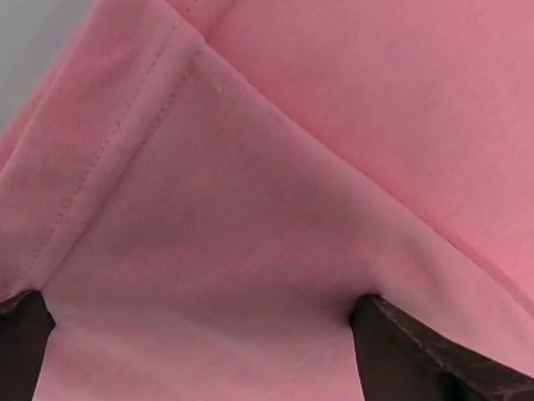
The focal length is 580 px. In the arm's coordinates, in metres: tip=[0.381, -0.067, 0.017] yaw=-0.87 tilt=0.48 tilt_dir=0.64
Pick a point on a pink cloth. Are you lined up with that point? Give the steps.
Pink cloth: pixel (330, 95)
Where the gripper would land: (196, 307)
Offset right in the image ≈ 0.031 m
Offset up in the image ≈ 0.055 m
Image right, in the arm's axes = (cos(yaw), sin(yaw)) = (cos(-0.87), sin(-0.87)) = (0.645, -0.764)
Image up, in the arm's axes = (-sin(yaw), cos(yaw)) = (0.764, 0.645)
Move = offset right × image right + offset up × image up = 0.031 × (0.645, -0.764) + 0.055 × (0.764, 0.645) = (0.062, 0.012) m
Target = tip + move = (0.381, -0.067) + (0.062, 0.012) = (0.443, -0.055) m
Distance to move = √(0.062² + 0.012²) = 0.063 m
Lined up (within 0.02 m)? 0.063 ≥ 0.02, so no
